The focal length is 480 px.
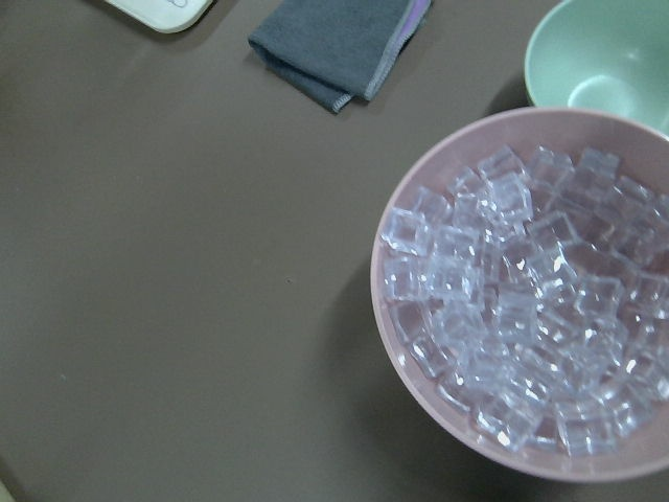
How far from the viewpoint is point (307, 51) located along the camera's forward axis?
433 mm

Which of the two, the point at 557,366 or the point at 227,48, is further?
the point at 227,48

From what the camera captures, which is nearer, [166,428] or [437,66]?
[166,428]

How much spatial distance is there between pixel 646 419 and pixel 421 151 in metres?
0.24

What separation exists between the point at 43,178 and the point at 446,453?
43.5 centimetres

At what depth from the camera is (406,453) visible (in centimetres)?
33.8

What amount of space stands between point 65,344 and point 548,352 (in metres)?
0.38

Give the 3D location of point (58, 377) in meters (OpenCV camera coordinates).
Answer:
(-0.232, 0.107, 0.403)

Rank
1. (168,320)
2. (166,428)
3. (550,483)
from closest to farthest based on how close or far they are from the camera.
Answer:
(550,483) < (166,428) < (168,320)

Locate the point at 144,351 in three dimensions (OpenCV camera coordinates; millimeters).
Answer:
(-156, 84, 395)

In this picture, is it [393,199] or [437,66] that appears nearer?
[393,199]

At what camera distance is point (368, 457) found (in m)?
0.34

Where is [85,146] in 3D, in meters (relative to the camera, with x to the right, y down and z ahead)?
(-0.241, -0.099, 0.465)

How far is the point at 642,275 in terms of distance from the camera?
29.3 cm

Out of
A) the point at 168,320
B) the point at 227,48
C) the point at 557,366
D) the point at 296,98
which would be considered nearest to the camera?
the point at 557,366

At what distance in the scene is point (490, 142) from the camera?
29.8cm

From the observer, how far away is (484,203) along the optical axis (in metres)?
0.31

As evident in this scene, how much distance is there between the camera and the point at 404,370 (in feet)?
0.86

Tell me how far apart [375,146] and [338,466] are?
0.824 ft

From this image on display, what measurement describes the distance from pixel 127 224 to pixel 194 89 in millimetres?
143

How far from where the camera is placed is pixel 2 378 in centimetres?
41.2

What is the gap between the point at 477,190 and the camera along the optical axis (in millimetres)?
308

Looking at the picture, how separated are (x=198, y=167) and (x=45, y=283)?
0.17m
